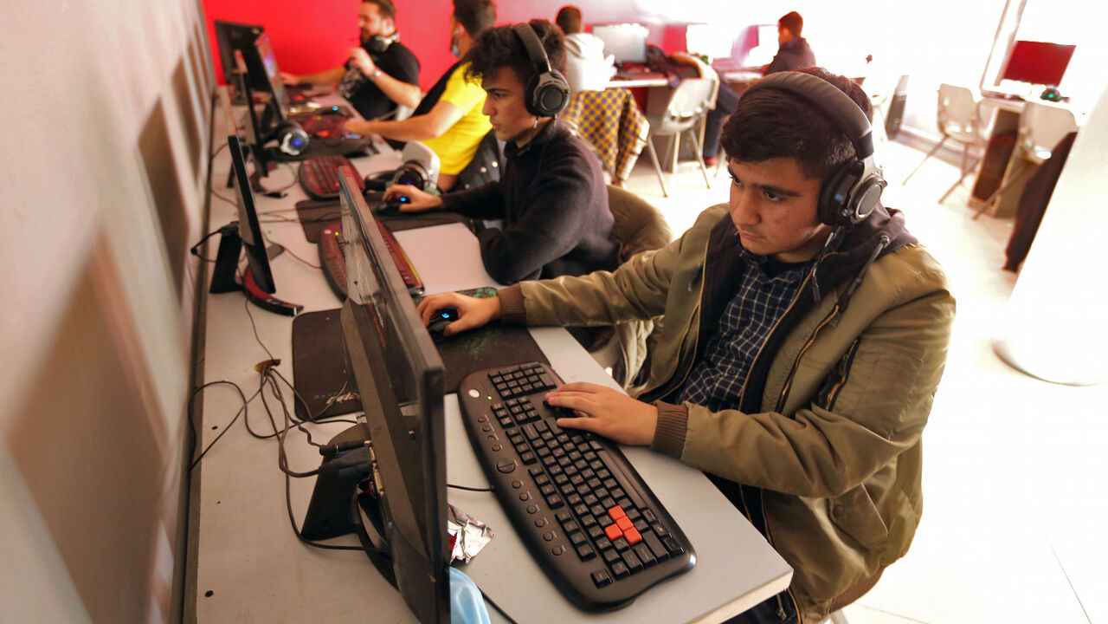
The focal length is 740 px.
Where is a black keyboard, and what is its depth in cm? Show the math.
Location: (569, 490)
Endpoints: (473, 373), (648, 587)
Apparent size = sqrt((648 - 473)^2 + (587 - 373)^2) = 276 px
Actual size ≈ 34.9 cm
Depth = focal length * actual size / apparent size = 740 * 34.9 / 276 = 93.6 cm
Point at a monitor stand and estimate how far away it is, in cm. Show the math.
Location: (348, 500)
Endpoints: (335, 437), (394, 587)
Apparent size = sqrt((394 - 335)^2 + (587 - 437)^2) = 161 px
Actual size ≈ 19.7 cm
Depth = focal length * actual size / apparent size = 740 * 19.7 / 161 = 90.5 cm
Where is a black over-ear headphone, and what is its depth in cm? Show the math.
Location: (852, 173)
Endpoints: (802, 72), (867, 217)
Apparent size = sqrt((867 - 802)^2 + (217 - 72)^2) = 159 px
Actual size ≈ 21.0 cm
Depth = focal length * actual size / apparent size = 740 * 21.0 / 159 = 97.7 cm
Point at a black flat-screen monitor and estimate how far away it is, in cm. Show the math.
Location: (396, 413)
Endpoints: (347, 166), (430, 623)
Apparent size = sqrt((430 - 347)^2 + (623 - 166)^2) = 464 px
Actual size ≈ 45.8 cm
Depth = focal length * actual size / apparent size = 740 * 45.8 / 464 = 73.0 cm
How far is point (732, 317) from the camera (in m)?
1.269
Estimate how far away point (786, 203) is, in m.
1.048
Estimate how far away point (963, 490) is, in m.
2.026
